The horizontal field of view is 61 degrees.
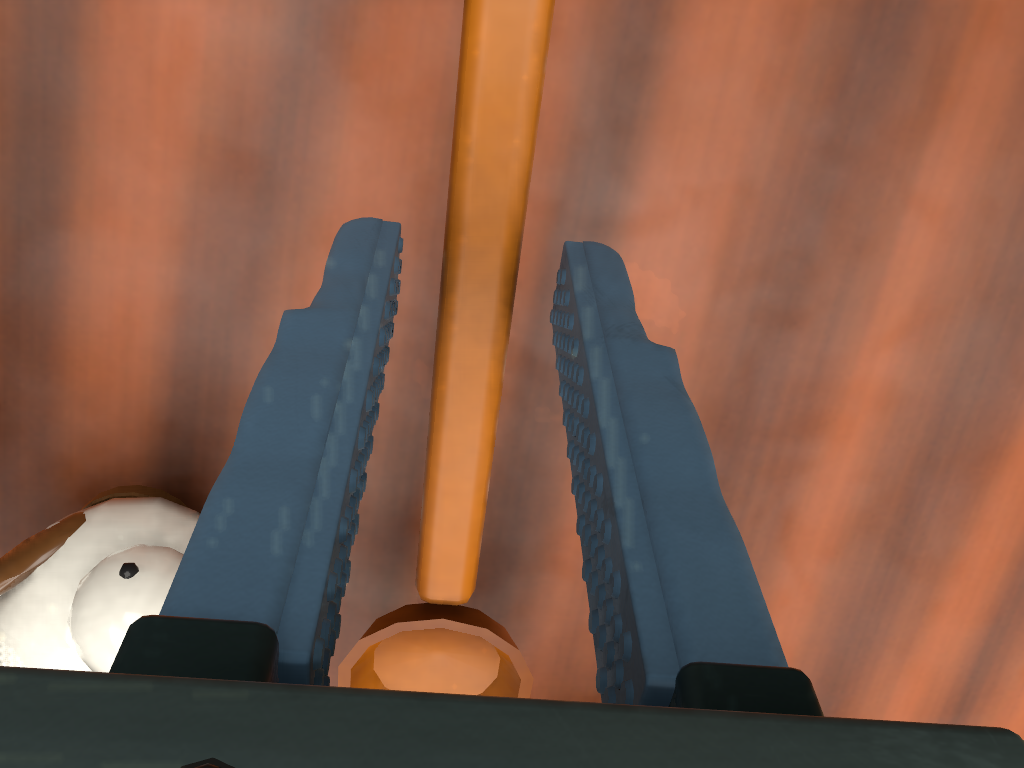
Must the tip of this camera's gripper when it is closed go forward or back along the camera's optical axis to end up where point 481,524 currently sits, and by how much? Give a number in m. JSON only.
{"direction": "forward", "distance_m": 0.026}

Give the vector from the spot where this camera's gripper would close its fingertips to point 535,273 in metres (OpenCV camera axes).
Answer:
(0.012, -0.007, 0.056)

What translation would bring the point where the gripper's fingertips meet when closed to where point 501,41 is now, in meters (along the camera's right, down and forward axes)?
(0.005, -0.032, -0.031)

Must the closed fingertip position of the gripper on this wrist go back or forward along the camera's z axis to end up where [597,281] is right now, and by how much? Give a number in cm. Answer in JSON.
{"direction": "back", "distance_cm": 1.8}

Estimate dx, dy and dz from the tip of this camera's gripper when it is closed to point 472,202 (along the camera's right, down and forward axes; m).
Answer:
(0.000, -0.010, -0.017)

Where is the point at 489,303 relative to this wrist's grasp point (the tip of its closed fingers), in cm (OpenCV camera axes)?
(0.2, 0.7, -0.6)

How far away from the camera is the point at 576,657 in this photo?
0.262 metres

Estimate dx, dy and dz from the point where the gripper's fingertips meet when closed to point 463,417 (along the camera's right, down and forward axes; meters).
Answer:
(-0.003, 0.028, 0.007)

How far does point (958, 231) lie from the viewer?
0.224 m

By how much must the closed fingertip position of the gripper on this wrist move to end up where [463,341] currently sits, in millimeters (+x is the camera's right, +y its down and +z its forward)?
(-3, 13, -2)

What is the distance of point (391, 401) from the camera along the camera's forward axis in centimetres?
23.2

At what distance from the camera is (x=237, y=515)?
90 mm

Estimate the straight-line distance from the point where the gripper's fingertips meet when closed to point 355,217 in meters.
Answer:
0.062

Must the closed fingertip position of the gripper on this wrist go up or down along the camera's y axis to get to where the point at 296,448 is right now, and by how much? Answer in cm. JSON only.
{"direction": "down", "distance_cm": 2.9}

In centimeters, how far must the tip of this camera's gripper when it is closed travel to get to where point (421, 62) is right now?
6.7

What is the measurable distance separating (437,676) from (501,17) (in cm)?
16.0

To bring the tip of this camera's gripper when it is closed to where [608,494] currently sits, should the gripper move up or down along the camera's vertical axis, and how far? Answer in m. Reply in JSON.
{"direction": "down", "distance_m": 0.034}

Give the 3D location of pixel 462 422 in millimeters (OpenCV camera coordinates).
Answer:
(-10, 8, 175)
